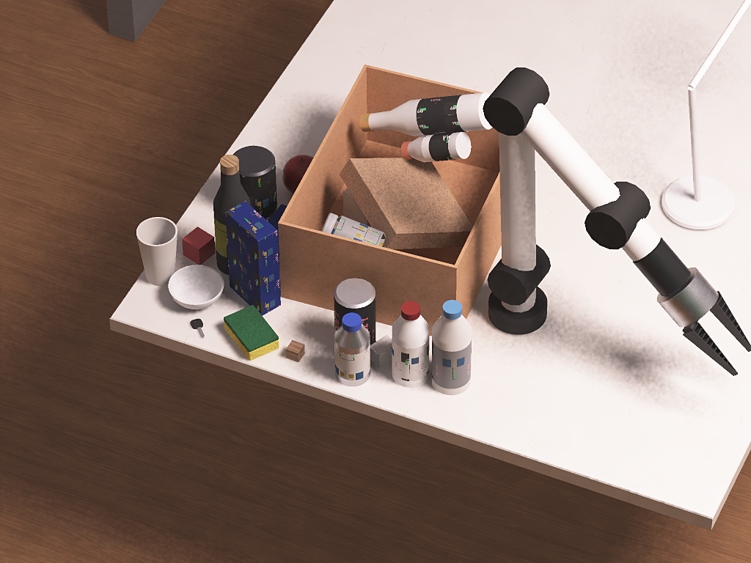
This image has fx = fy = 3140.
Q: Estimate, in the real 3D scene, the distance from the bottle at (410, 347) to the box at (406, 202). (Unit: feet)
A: about 1.0 ft
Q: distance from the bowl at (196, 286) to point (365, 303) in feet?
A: about 1.1 ft
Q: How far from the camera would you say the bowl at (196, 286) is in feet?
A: about 16.8 ft
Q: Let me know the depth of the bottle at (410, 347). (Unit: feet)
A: about 16.1 ft
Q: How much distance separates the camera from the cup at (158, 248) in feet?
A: about 16.6 ft
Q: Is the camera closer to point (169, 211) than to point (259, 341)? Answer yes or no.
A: no
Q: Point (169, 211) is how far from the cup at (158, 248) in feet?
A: about 3.5 ft
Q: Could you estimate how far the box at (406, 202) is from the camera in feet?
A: about 16.7 ft
